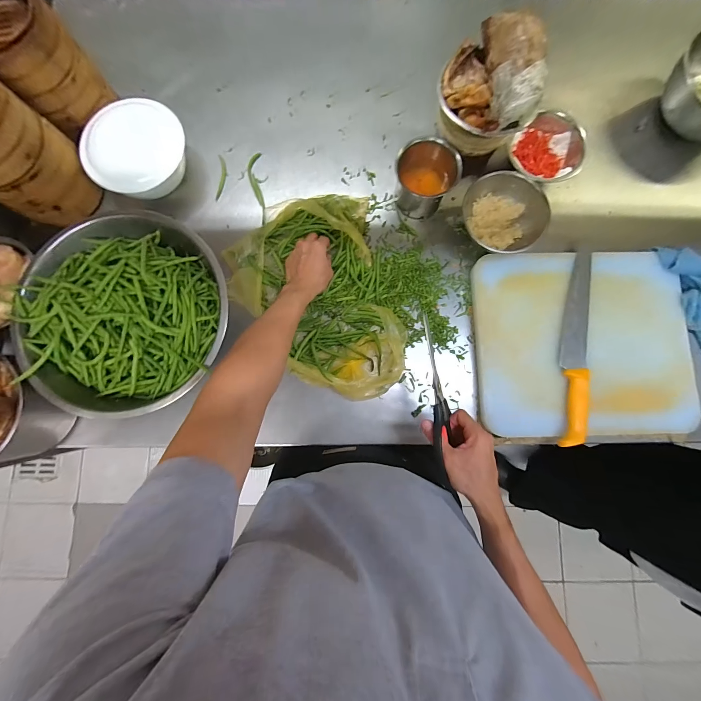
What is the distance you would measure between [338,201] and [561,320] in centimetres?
47.9

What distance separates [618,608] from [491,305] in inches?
63.82

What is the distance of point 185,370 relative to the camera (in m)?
0.491

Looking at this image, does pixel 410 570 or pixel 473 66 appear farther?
pixel 473 66

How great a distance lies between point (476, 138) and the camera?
0.562 metres

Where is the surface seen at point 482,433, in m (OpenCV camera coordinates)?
(0.187, 0.118, 0.440)

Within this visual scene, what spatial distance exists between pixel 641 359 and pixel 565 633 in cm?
52.5

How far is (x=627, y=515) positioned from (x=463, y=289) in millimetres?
991

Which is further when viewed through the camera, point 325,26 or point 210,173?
point 325,26

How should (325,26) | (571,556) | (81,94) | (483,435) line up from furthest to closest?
1. (571,556)
2. (325,26)
3. (81,94)
4. (483,435)

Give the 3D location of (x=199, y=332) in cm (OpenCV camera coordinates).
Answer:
(-24.2, -2.8, 49.7)

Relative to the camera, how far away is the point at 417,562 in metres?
0.278

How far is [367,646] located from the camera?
192 mm

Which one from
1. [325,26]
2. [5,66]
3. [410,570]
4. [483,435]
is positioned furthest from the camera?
[325,26]

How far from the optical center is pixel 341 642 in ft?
0.636

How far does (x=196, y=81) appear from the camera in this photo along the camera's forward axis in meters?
0.676

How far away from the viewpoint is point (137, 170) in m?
0.576

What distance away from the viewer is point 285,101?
0.669 metres

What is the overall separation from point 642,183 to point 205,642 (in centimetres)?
98.9

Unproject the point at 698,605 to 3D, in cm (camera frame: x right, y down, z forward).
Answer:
(67.3, 49.4, 60.0)

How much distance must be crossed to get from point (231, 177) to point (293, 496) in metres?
0.634

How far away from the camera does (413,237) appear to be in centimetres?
63.2

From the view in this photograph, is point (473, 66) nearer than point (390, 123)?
Yes
